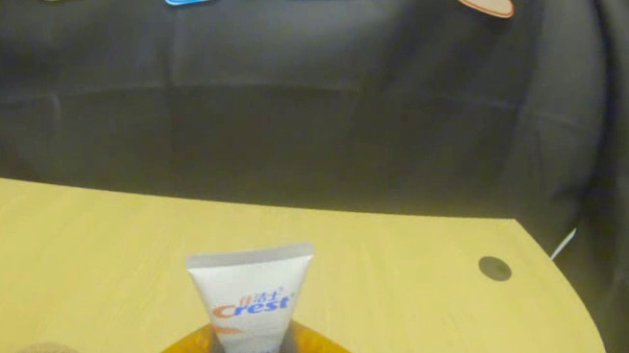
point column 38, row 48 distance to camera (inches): 15
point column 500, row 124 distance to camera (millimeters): 487
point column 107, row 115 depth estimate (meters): 0.46
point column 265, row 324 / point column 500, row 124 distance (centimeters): 56
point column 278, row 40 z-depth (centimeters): 43
